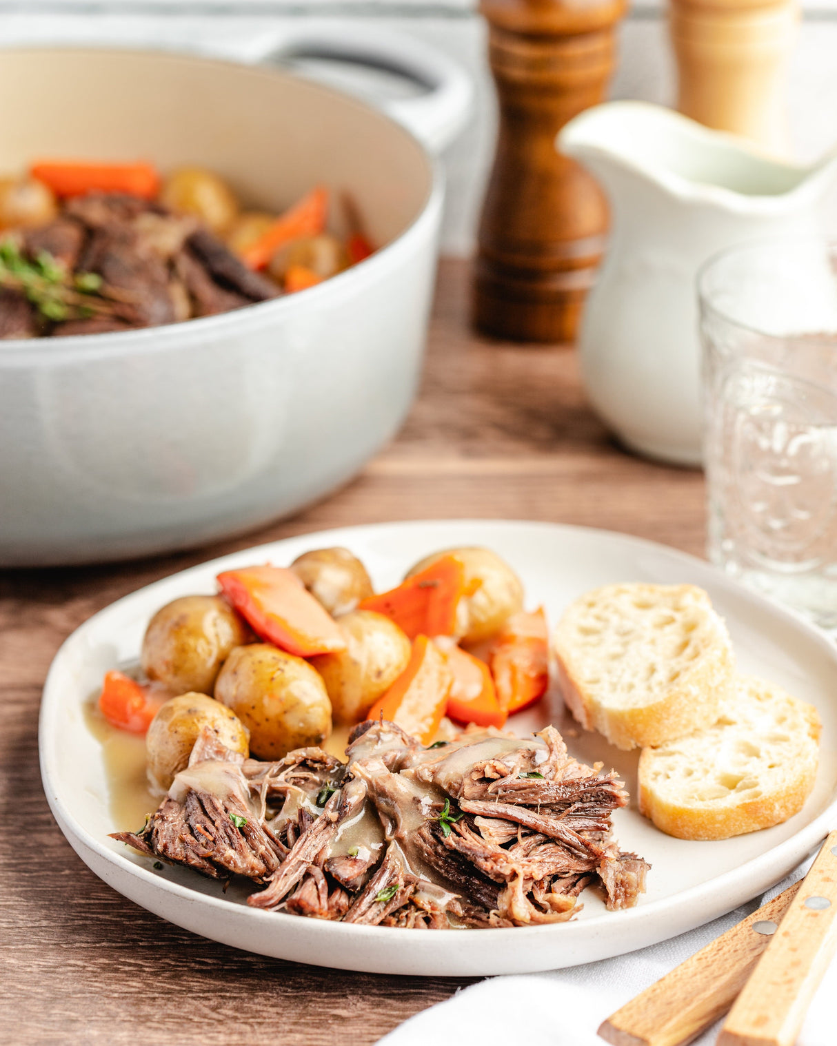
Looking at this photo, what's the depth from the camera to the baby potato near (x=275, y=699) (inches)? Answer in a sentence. The baby potato near (x=275, y=699) lies at roughly 22.1 in from the camera.
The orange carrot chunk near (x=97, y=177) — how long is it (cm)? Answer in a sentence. The span of the orange carrot chunk near (x=97, y=177) along its longest direction is 6.3 cm.
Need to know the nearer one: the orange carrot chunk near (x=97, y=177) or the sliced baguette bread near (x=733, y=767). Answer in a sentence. For the orange carrot chunk near (x=97, y=177) versus the sliced baguette bread near (x=733, y=767), closer to the camera is the sliced baguette bread.
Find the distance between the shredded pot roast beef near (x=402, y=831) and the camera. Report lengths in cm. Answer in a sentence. The shredded pot roast beef near (x=402, y=831) appears at a camera distance of 50.6 cm.
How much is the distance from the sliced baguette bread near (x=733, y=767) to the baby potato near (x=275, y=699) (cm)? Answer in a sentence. The sliced baguette bread near (x=733, y=767) and the baby potato near (x=275, y=699) sit about 14.2 cm from each other.
